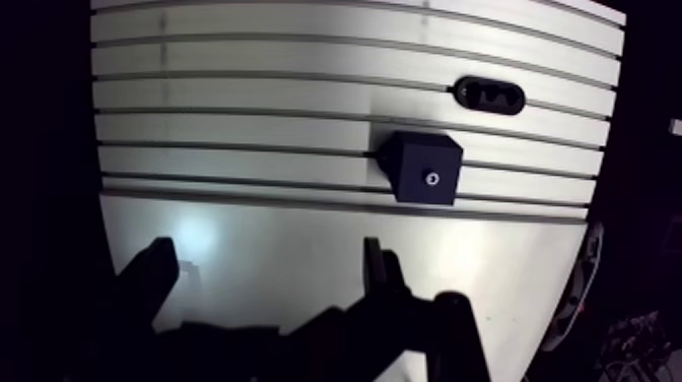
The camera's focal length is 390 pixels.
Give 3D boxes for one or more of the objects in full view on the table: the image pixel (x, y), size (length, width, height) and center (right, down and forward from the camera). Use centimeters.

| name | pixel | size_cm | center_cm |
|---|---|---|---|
| black box | [419, 168] | [9.3, 7.9, 7.3] | [9.7, -3.5, 48.7] |
| black oval plastic part | [476, 93] | [10.5, 4.3, 3.9] | [19.6, -12.5, 47.3] |

